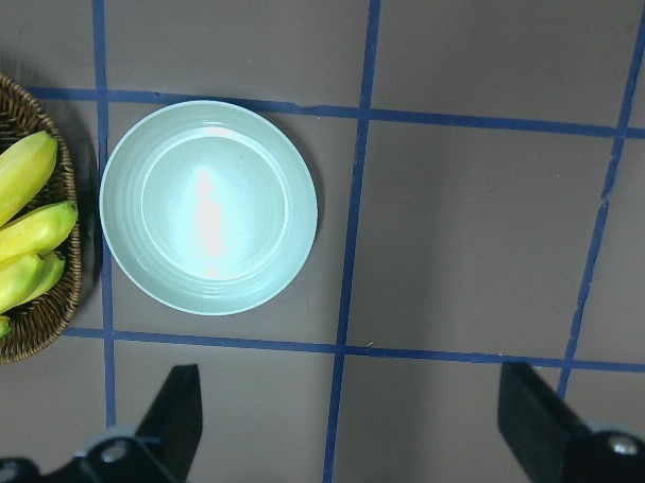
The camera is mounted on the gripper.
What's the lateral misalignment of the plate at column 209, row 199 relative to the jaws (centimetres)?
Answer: 11.6 to the left
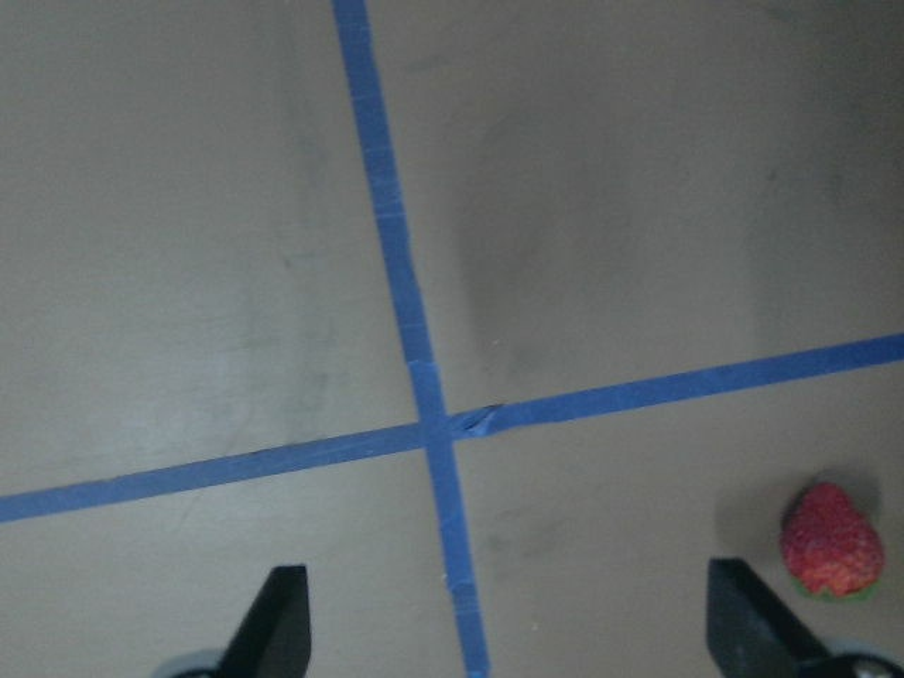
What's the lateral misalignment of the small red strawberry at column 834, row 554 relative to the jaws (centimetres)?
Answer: 11.5 to the right
